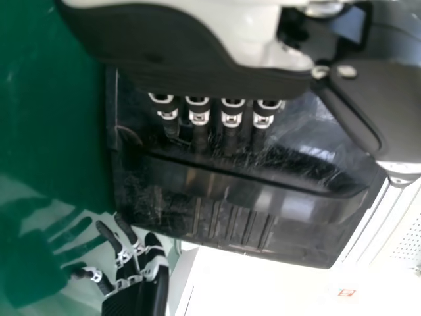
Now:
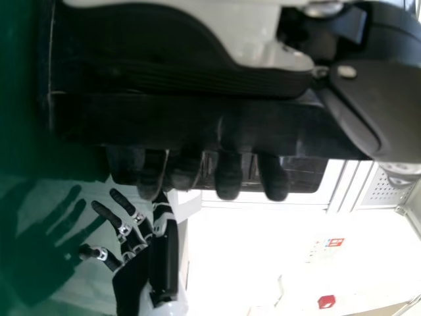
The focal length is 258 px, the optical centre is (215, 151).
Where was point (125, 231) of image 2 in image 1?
[124, 258]
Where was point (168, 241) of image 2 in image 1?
[157, 287]
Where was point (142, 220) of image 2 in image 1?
[142, 251]
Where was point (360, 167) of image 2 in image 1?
[386, 224]
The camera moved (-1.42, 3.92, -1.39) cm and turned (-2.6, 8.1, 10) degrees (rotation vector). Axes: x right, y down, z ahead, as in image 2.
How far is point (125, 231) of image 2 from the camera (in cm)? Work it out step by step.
Same point in image 1: (124, 258)
Lens distortion: too large to triangulate
Depth ≈ 25.1 cm
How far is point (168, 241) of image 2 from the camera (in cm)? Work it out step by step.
Same point in image 1: (157, 287)
Lens distortion: too large to triangulate
Depth ≈ 20.3 cm
